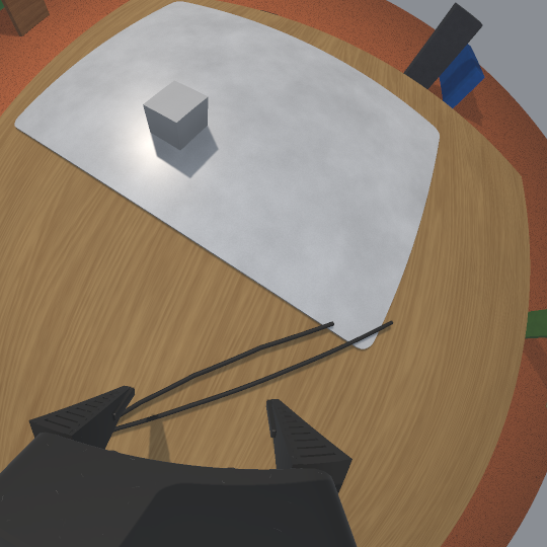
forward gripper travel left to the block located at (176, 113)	45 millimeters
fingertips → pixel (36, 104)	290 millimeters
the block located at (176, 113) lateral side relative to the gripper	left
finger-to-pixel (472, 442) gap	277 millimeters
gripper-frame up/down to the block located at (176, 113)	up: 160 millimeters
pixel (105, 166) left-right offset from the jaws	left: 77 millimeters
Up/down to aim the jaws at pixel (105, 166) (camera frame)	up
